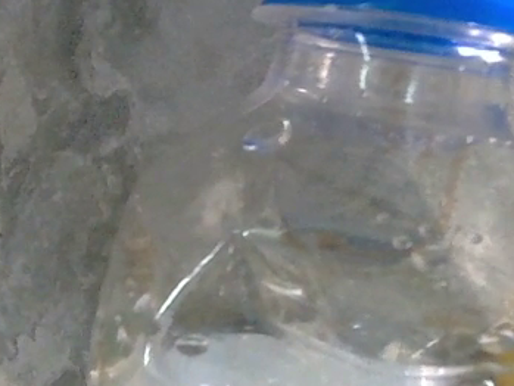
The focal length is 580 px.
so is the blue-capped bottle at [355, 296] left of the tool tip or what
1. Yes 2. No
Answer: 2.
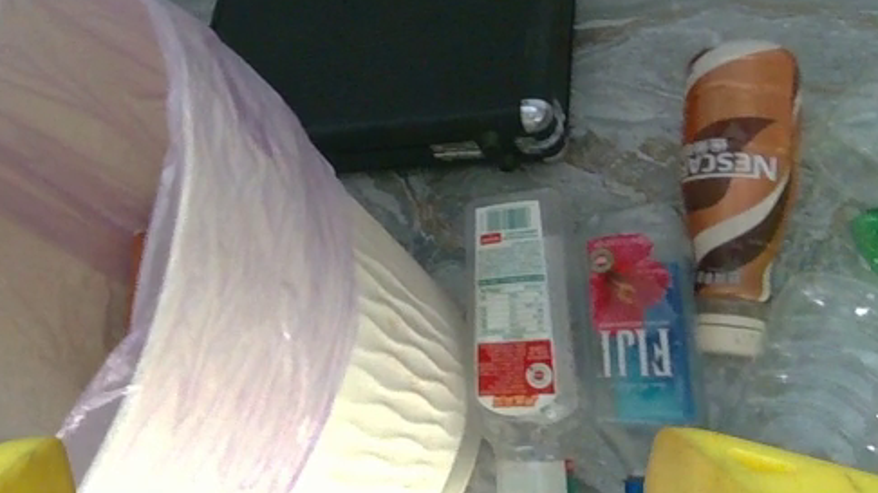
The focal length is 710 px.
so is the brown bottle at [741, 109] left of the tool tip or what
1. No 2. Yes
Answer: 1.
